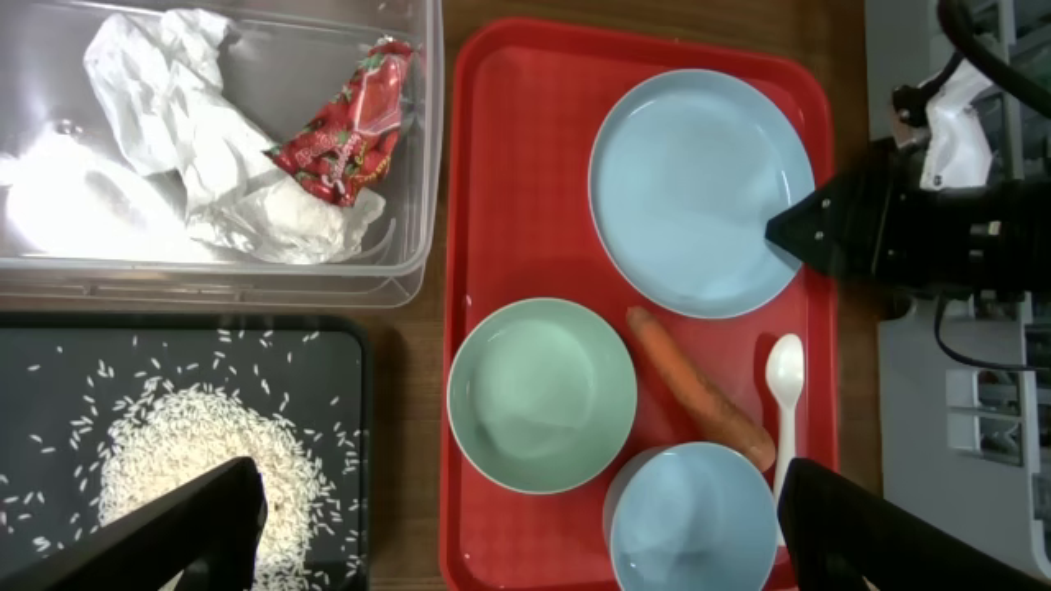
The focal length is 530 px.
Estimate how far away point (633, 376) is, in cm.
34.0
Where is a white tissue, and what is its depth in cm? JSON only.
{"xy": [184, 132], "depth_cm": 29.7}
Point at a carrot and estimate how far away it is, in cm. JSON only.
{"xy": [728, 427], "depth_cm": 36.5}
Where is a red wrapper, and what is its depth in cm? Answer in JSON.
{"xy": [334, 156], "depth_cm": 32.4}
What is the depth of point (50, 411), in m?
0.310
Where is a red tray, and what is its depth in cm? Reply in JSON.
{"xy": [546, 73], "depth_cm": 38.9}
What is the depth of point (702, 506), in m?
0.388
